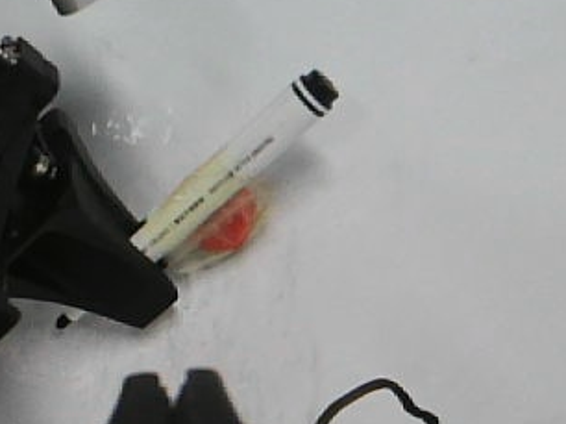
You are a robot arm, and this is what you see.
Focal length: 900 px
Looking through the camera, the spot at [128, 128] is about 378 mm away.
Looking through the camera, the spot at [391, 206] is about 327 mm away.
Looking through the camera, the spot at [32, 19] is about 418 mm away.
